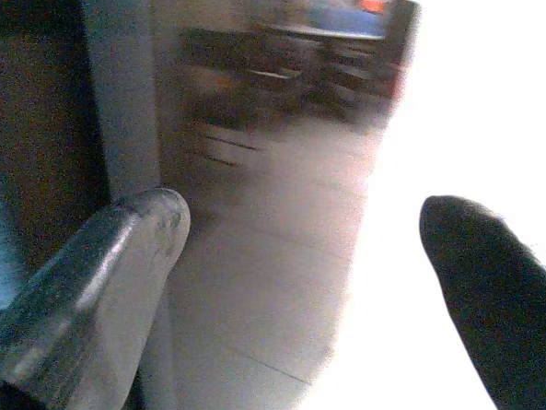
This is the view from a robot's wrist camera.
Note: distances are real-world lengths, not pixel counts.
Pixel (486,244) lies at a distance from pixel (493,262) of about 0.4 cm.
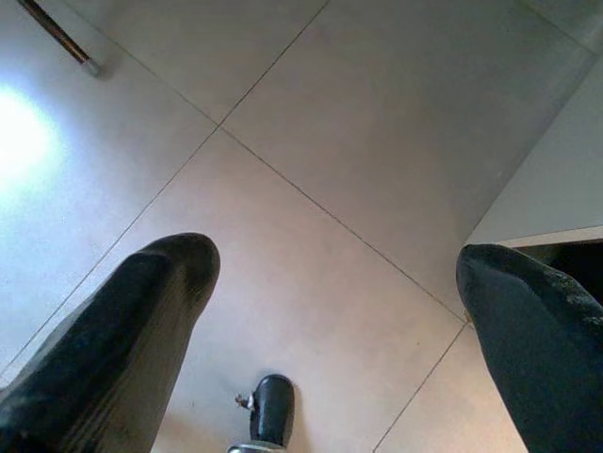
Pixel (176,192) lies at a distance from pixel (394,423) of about 54.7 cm.
